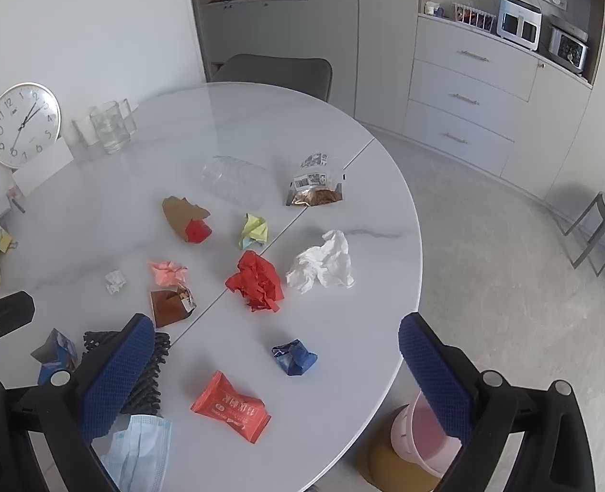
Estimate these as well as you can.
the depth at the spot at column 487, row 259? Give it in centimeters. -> 134.7 cm
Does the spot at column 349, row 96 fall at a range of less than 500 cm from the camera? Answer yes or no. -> yes
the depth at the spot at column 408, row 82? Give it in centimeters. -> 167.6 cm
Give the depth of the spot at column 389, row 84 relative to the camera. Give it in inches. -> 69.7 in
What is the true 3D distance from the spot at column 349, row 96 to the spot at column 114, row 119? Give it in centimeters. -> 184.3 cm
